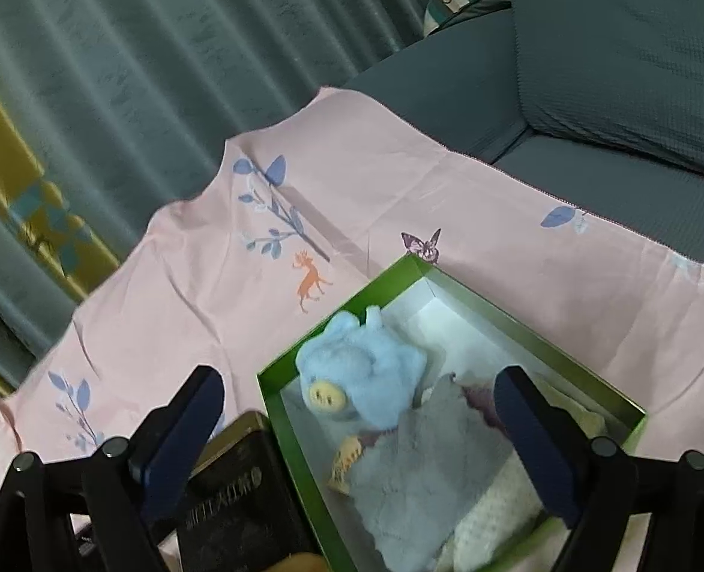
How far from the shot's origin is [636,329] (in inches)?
9.77

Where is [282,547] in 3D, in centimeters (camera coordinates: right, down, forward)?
(-4.4, 16.2, 18.4)

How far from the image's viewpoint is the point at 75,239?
0.822m

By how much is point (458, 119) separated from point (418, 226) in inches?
9.99

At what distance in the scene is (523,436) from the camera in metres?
0.087

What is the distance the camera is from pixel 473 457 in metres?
0.172

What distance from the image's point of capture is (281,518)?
0.201m

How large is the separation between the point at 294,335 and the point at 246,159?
281 mm

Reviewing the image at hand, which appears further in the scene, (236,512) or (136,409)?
(136,409)

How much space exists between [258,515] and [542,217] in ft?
1.328

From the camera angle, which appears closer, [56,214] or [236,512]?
[236,512]

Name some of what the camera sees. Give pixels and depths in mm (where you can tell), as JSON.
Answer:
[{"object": "light blue plush elephant", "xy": [361, 376], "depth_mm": 286}, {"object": "grey sofa", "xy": [661, 57]}, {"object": "pink printed sheet", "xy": [391, 165], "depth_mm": 499}, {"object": "green box", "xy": [478, 303], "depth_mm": 284}, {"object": "grey-blue knitted cloth", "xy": [415, 484], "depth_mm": 192}]

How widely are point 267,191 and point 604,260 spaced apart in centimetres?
44.9

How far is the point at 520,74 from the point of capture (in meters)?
0.512

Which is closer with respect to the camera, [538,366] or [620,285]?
[538,366]

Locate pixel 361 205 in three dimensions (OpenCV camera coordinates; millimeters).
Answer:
(13, -108, 488)

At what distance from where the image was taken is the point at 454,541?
16.2 cm

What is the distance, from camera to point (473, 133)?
1.883ft
